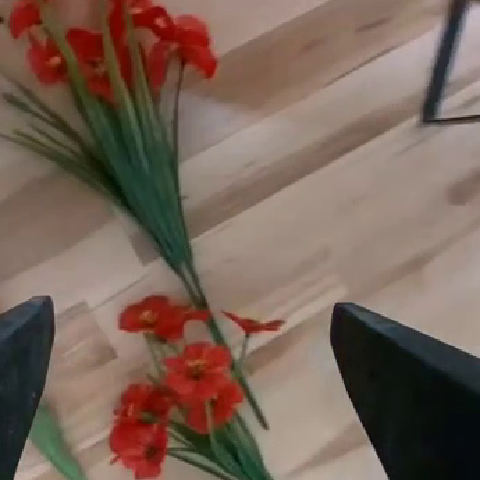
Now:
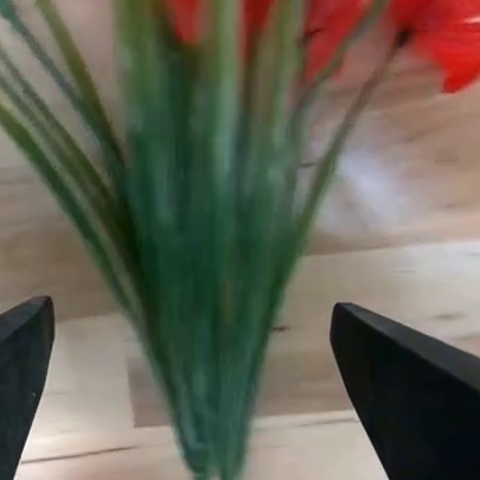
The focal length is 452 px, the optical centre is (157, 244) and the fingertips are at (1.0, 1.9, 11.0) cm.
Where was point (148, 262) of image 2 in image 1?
[124, 188]
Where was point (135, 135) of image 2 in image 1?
[99, 139]
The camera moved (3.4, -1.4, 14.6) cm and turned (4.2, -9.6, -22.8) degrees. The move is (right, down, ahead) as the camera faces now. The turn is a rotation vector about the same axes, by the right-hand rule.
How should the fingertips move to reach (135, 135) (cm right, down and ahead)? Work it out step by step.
In image 1: (99, 139)
Lens distortion: small
With the camera's turn undone = (99, 139) rotated by (-4.2, 9.6, 22.8) degrees = (211, 173)
Disparity in x = 211 - 135 = 76 px
Pixels from centre = 211 - 157 = 54 px
Depth = (focal length * move right - pixels from centre * move ahead) / disparity = (452 * 3.4 - 54 * 14.6) / 76 = (1536.8 - 788.4) / 76 = 748.4 / 76 = 9.8 cm
Right of the camera = (x - centre x) * depth / focal length = (135 - 157) * 9.8 / 452 = -0.5 cm
Down from the camera = (y - centre y) * depth / focal length = (135 - 244) * 9.8 / 452 = -2.4 cm
Offset = (right, down, depth) - fingertips = (-0.5, -2.4, 9.8) - (1.0, 1.9, 11.0) = (-1.5, -4.3, -1.2) cm
Between the fingers? no
